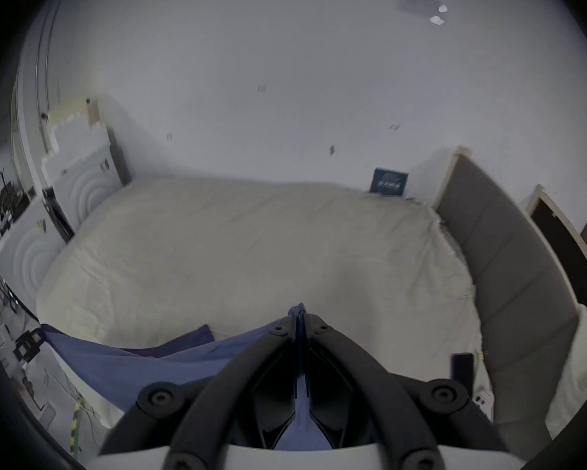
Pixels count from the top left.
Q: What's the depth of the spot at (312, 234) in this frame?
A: 69.6 cm.
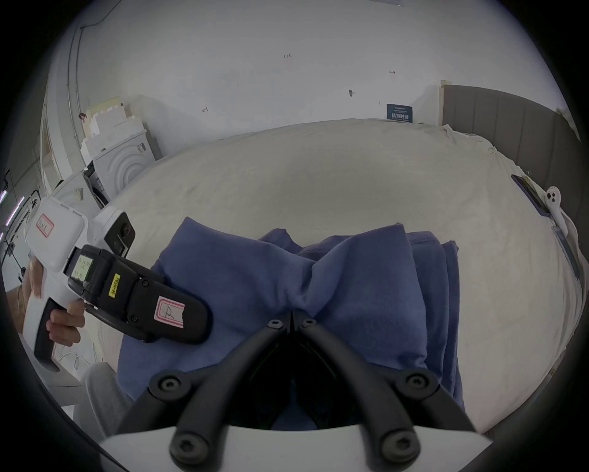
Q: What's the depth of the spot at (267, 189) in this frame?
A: 26.7 cm.
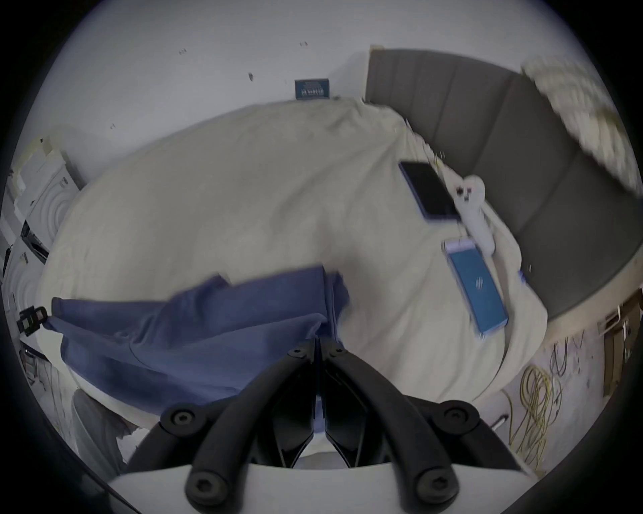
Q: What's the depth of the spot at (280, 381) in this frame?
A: 6.4 cm.
